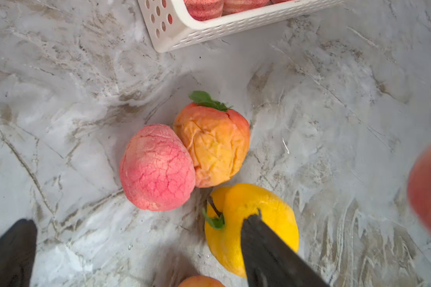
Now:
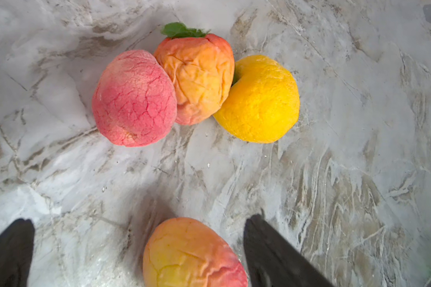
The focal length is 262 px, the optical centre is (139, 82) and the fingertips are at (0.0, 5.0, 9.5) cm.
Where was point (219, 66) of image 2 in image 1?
[233, 142]
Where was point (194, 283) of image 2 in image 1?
out of view
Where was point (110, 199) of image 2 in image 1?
[136, 257]
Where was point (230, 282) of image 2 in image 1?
out of view
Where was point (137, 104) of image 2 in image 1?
[159, 182]
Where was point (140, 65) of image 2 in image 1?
[160, 145]
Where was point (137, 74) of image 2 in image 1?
[158, 154]
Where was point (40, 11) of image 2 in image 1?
[74, 86]
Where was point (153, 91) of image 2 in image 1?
[173, 169]
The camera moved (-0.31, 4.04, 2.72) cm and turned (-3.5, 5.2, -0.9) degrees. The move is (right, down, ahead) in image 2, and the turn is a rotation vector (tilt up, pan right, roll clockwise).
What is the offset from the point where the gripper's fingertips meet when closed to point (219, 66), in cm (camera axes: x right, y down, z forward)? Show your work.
Match in image 1: (233, 142)
Lens distortion: small, but non-square pixels can throw off triangulation
Depth by eye ≈ 18.9 cm
Right of the camera = (x - centre x) * depth / focal length = (219 - 139) * 18.9 / 262 = 5.8 cm
Down from the camera = (y - centre y) * depth / focal length = (66 - 82) * 18.9 / 262 = -1.2 cm
Offset = (right, down, depth) - fingertips = (5.8, -1.2, 18.9) - (0.0, 5.0, 9.5) = (5.8, -6.2, 9.4) cm
Is that point where the fingertips would close? no
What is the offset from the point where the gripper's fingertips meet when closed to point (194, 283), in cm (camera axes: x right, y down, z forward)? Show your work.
Match in image 1: out of view, so can't triangulate
Depth by eye ≈ 16.0 cm
Right of the camera ≈ 3.4 cm
Down from the camera ≈ 11.5 cm
Offset = (right, down, depth) - fingertips = (3.4, 11.5, 16.0) - (0.0, 5.0, 9.5) = (3.4, 6.5, 6.5) cm
Is that point where the fingertips would close? no
